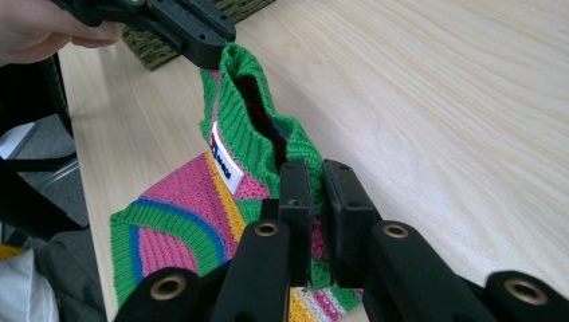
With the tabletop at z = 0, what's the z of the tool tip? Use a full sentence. The tool tip's height over the tabletop is 10.2 cm.
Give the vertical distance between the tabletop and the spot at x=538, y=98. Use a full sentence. Measured up from the tabletop, the spot at x=538, y=98 is at 0.0 cm.
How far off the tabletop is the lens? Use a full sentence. The lens's height over the tabletop is 20.1 cm.
